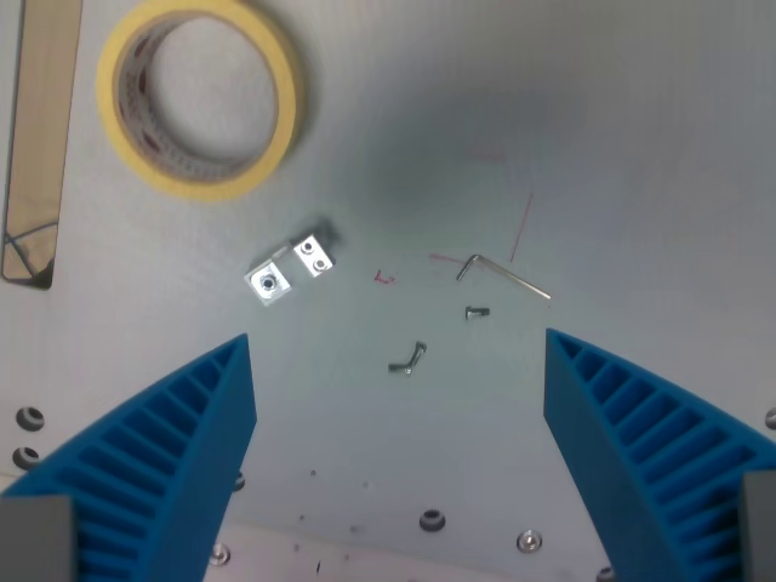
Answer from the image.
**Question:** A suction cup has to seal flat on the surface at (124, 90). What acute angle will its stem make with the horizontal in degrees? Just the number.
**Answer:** 3

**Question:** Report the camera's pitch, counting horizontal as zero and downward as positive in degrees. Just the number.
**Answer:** 71

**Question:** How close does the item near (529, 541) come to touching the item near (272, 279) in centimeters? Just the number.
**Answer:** 23.6

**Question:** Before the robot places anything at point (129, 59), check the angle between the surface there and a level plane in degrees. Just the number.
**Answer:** 85

